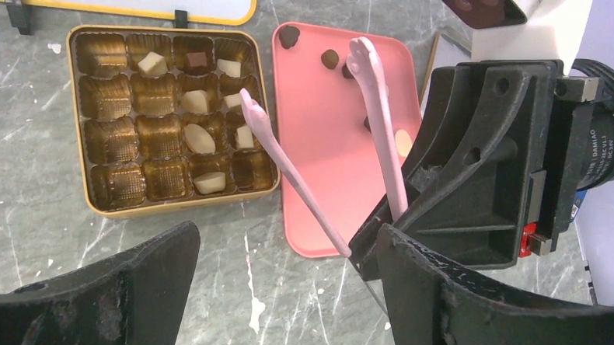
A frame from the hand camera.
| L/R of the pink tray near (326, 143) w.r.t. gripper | Right |
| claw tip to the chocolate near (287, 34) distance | 35.7 centimeters |
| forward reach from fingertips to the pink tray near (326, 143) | 24.6 centimeters |
